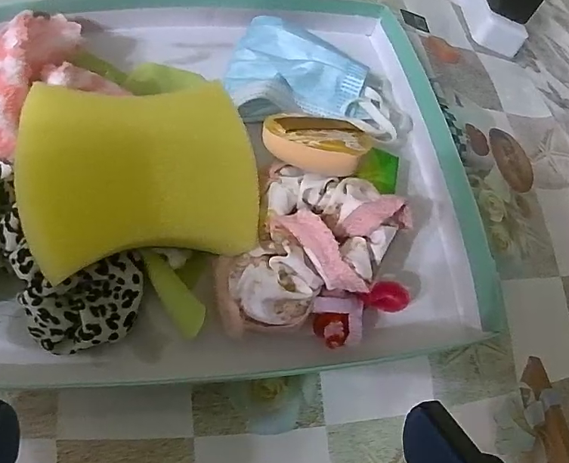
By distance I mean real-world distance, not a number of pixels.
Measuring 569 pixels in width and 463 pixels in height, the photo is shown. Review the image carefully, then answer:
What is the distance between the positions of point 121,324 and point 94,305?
0.015m

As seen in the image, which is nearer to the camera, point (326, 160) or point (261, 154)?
point (326, 160)

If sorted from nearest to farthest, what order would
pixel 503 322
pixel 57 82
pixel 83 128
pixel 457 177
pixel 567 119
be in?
pixel 83 128 < pixel 57 82 < pixel 503 322 < pixel 457 177 < pixel 567 119

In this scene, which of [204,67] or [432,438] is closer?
[432,438]

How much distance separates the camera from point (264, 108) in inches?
9.95

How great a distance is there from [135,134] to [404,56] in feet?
0.674

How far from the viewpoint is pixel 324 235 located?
0.609 feet

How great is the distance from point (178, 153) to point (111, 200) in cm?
3.4

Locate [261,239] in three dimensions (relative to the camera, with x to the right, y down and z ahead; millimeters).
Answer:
(-10, 4, 204)

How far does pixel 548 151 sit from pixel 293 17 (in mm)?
225

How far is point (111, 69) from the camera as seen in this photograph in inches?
10.09

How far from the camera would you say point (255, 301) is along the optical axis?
0.644ft

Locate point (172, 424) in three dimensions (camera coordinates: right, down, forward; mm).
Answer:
(-48, 86, 189)

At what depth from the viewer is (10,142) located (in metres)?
0.180

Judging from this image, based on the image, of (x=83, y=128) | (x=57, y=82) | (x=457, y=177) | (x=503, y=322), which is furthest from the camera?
(x=457, y=177)

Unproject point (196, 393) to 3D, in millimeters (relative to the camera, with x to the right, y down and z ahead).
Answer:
(-39, 73, 198)

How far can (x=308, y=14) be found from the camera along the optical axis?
0.990 feet

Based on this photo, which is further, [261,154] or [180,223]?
[261,154]

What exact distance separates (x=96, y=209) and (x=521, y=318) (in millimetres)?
248

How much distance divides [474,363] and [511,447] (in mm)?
57

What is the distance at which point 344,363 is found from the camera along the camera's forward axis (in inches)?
7.80

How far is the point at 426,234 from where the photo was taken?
0.261m

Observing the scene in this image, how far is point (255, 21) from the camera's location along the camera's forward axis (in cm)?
27.8
